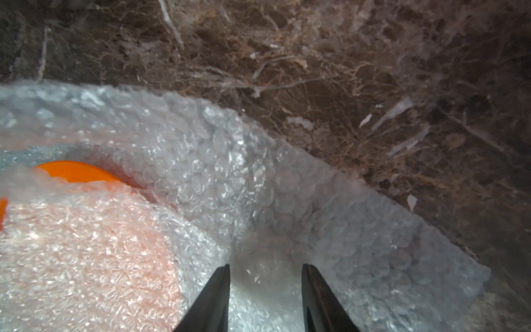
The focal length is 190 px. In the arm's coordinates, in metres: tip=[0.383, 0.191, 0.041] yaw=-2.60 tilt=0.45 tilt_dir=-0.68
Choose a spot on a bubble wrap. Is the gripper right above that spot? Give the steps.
Bubble wrap: pixel (270, 212)
Going straight down, the gripper lands at: (270, 253)
Gap right in the picture ≈ 0.000 m
Gap up in the picture ≈ 0.026 m
Picture right, in the arm's axes = (cos(yaw), sin(yaw)) = (cos(-2.60), sin(-2.60)) = (-0.857, -0.516)
Picture up, in the arm's axes = (-sin(yaw), cos(yaw)) = (0.516, -0.857)
Move = gap right × picture right + gap up × picture up = 0.000 × (-0.857, -0.516) + 0.026 × (0.516, -0.857) = (0.013, -0.022) m
Target = tip + move = (0.383, 0.191) + (0.013, -0.022) = (0.396, 0.169) m
Distance to move = √(0.013² + (-0.022)²) = 0.026 m
Lined up (within 0.02 m)? 0.026 ≥ 0.02, so no
